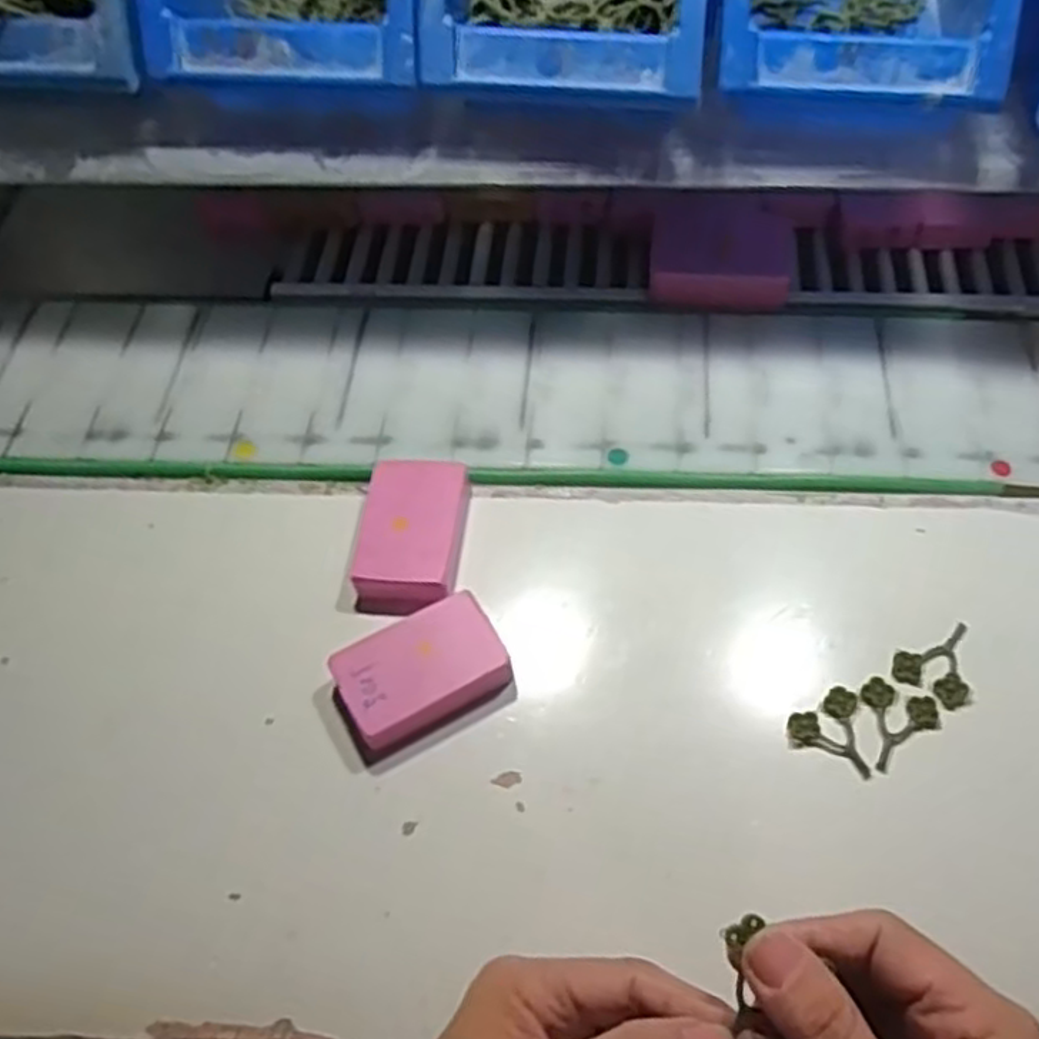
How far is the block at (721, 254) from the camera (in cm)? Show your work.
Edge pixels: (649, 254), (794, 254)
True size ≈ 8.2 cm
Size in the image = 794 - 649 = 145 px
Focal length ≈ 920 px
Distance = focal length · true size / size in the image = 920 · 8.2 / 145 = 52.0 cm
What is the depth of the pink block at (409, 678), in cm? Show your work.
Edge pixels: (342, 715), (496, 631)
True size ≈ 7.7 cm
Size in the image = √((496 - 342)² + (715 - 631)²) = 175 px
Distance = focal length · true size / size in the image = 920 · 7.7 / 175 = 40.5 cm
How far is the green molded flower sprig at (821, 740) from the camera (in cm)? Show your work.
Edge pixels: (857, 693), (858, 774)
True size ≈ 3.5 cm
Size in the image = √((858 - 857)² + (774 - 693)²) = 81 px
Distance = focal length · true size / size in the image = 920 · 3.5 / 81 = 39.8 cm
